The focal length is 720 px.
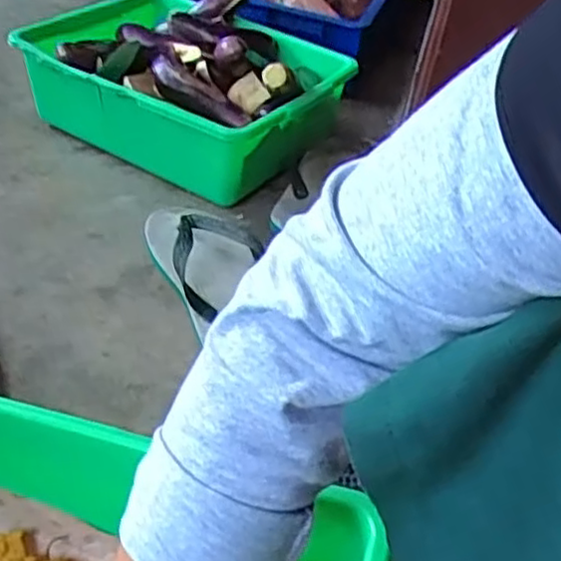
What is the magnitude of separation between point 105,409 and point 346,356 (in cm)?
43.4

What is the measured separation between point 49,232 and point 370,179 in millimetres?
670

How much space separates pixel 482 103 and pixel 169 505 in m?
0.194

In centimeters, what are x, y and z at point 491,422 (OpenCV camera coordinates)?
(7.3, 4.9, 24.7)

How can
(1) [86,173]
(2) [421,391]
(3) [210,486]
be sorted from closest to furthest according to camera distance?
(2) [421,391]
(3) [210,486]
(1) [86,173]

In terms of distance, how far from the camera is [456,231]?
23.3 centimetres

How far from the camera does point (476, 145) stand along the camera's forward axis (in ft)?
0.748

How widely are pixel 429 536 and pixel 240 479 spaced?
0.258 ft

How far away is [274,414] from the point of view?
282 mm

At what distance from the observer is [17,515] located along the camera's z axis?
532 millimetres

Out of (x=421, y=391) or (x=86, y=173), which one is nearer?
(x=421, y=391)

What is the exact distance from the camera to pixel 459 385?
238 millimetres

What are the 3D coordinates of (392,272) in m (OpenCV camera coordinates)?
(0.040, -0.003, 0.257)

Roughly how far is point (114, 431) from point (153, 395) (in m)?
0.211

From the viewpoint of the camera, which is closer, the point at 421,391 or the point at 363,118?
the point at 421,391

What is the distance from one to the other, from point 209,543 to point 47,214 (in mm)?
689

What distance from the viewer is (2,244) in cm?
83.5

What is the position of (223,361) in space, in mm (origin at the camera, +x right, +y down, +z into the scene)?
(-24, 34, 297)

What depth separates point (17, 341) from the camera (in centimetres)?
71.7

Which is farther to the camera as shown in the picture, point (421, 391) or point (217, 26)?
point (217, 26)

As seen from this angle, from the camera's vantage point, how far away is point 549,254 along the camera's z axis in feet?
0.707

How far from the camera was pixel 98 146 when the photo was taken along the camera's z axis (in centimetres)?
101.2

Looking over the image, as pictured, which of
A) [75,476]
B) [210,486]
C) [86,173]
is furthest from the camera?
[86,173]
